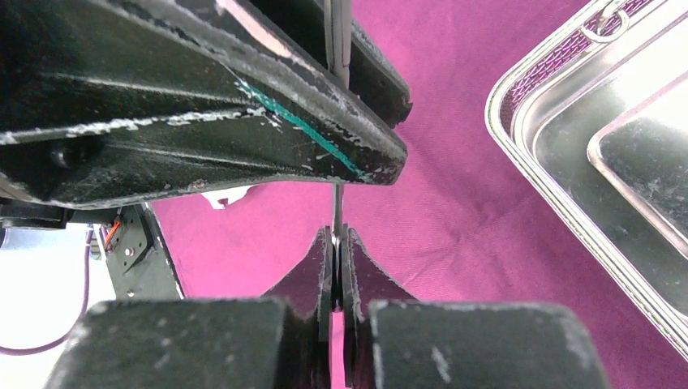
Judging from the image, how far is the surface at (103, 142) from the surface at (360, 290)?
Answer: Just about 69 mm.
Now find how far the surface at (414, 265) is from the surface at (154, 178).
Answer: ~218 mm
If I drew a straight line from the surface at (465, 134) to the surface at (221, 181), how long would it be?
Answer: Best guess: 218 mm.
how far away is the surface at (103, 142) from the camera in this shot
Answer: Estimated at 80 mm.
